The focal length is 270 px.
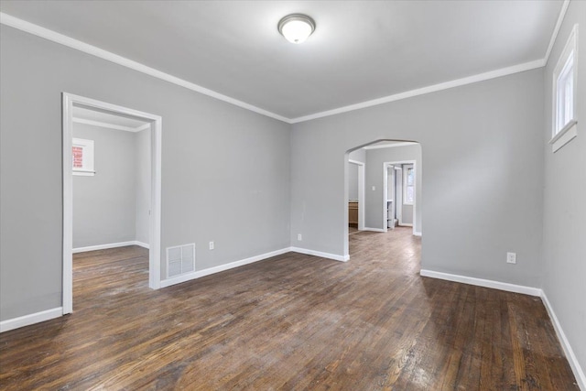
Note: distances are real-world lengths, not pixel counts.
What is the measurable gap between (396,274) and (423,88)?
8.78 feet

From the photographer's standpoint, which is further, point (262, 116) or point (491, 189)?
point (262, 116)

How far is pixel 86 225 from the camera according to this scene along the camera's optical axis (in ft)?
17.5

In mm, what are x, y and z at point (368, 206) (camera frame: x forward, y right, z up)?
(8523, 2406, -350)

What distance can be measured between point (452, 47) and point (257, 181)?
3229mm

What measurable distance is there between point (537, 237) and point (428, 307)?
1587mm

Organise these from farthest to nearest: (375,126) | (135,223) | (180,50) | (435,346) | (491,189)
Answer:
(135,223) > (375,126) > (491,189) > (180,50) > (435,346)

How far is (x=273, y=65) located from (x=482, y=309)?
3.47m

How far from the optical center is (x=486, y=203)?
11.0 feet

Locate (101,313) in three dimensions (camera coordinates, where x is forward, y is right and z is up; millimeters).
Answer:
(2611, -1872, -1152)

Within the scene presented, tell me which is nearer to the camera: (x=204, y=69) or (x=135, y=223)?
(x=204, y=69)

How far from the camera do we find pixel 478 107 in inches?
134

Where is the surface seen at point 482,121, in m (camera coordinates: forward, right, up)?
(3.38, 2.40, 0.94)

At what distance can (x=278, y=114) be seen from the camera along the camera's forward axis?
5.00 m

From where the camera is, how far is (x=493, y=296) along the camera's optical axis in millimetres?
3088

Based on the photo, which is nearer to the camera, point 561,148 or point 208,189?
point 561,148

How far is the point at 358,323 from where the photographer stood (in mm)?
2453

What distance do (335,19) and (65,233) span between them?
3.19m

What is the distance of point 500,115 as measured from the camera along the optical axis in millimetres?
3273

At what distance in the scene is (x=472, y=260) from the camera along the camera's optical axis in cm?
346

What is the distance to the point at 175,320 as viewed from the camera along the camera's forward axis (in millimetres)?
2500

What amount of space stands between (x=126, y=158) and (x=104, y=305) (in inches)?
159

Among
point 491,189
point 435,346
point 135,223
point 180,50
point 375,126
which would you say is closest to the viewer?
point 435,346
